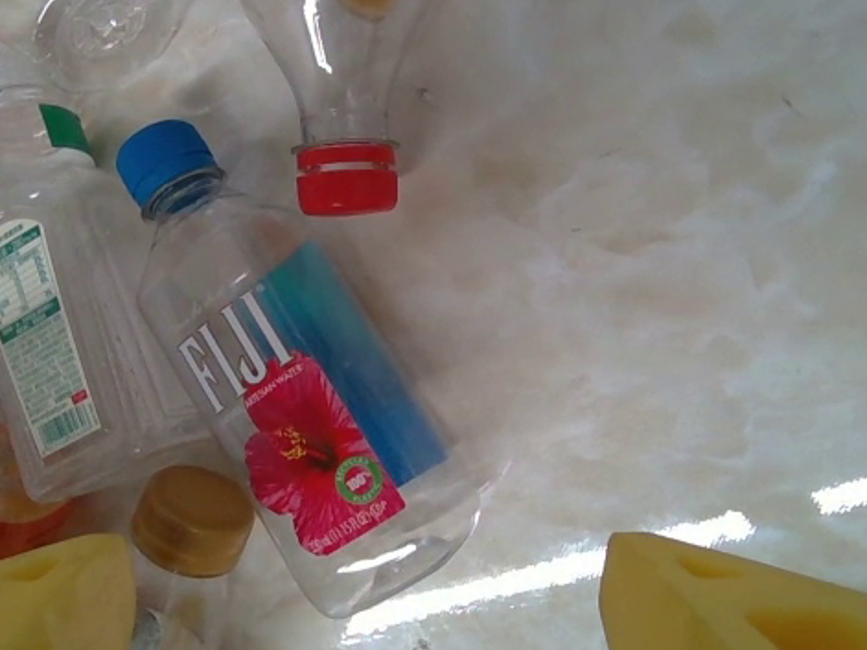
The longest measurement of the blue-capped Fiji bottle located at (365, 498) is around 16.2 cm.
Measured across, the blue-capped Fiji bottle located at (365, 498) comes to 6.1 cm.
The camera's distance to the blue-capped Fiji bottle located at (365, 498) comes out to 19.6 cm.
